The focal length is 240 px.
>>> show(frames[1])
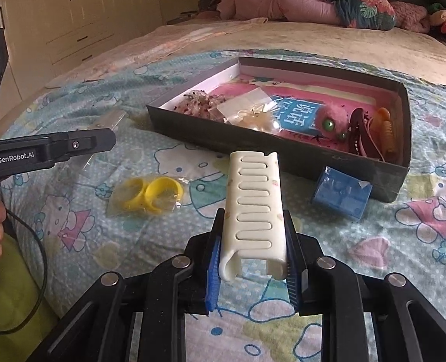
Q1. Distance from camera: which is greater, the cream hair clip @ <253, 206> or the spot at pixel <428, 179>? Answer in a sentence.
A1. Between the cream hair clip @ <253, 206> and the spot at pixel <428, 179>, the one lying at greater depth is the spot at pixel <428, 179>.

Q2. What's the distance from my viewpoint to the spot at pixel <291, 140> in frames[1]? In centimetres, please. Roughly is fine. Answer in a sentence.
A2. The spot at pixel <291, 140> in frames[1] sits 19 centimetres from the camera.

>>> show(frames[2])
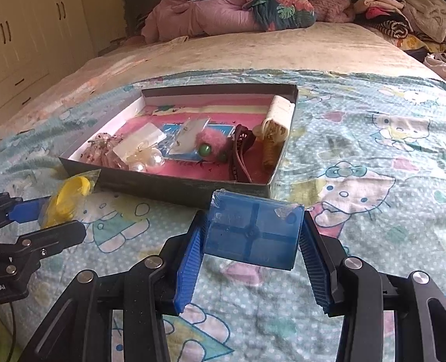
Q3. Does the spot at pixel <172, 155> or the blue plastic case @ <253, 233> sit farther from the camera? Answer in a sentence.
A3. Comparing how far the spot at pixel <172, 155> and the blue plastic case @ <253, 233> are from the camera, the farther is the spot at pixel <172, 155>.

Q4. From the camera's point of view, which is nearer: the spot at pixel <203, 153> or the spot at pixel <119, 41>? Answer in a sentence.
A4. Looking at the spot at pixel <203, 153> and the spot at pixel <119, 41>, what sits nearer the lens is the spot at pixel <203, 153>.

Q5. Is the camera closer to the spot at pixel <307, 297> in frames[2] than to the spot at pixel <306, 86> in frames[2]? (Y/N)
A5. Y

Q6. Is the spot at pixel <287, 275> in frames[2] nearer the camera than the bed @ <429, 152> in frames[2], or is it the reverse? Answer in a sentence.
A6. Between the spot at pixel <287, 275> in frames[2] and the bed @ <429, 152> in frames[2], the lens is nearest to the spot at pixel <287, 275> in frames[2].

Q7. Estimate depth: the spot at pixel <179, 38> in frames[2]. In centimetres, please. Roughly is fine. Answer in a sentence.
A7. The estimated depth of the spot at pixel <179, 38> in frames[2] from the camera is 113 centimetres.

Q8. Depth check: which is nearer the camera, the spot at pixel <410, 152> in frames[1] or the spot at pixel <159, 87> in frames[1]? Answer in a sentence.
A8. Of the spot at pixel <410, 152> in frames[1] and the spot at pixel <159, 87> in frames[1], nearest the camera position is the spot at pixel <410, 152> in frames[1].

